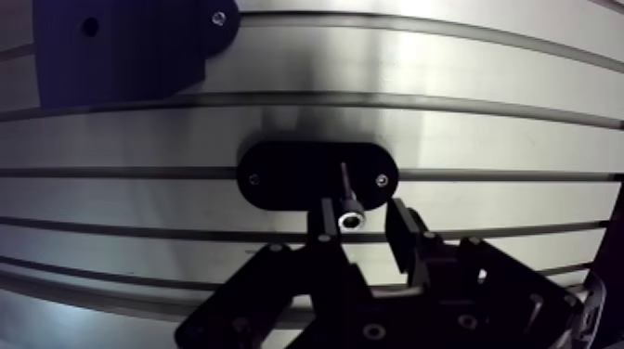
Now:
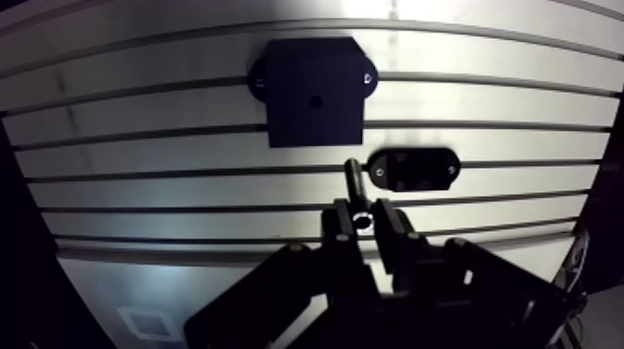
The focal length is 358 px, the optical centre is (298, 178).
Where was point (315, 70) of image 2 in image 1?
out of view
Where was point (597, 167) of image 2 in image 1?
[619, 186]
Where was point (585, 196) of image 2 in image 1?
[602, 231]
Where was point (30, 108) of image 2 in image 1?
out of view
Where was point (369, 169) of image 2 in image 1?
[241, 173]
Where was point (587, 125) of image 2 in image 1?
[599, 121]
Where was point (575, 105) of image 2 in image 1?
[584, 82]
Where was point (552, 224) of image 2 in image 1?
[558, 274]
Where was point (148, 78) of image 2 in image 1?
out of view
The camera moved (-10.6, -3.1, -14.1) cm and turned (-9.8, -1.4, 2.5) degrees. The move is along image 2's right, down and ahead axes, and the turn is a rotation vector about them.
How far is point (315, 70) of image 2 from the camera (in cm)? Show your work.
In image 1: out of view, so can't triangulate
Depth by eye ≈ 24.8 cm
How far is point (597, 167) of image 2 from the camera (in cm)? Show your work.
In image 1: (619, 186)
Lens distortion: too large to triangulate
Depth by eye ≈ 36.8 cm
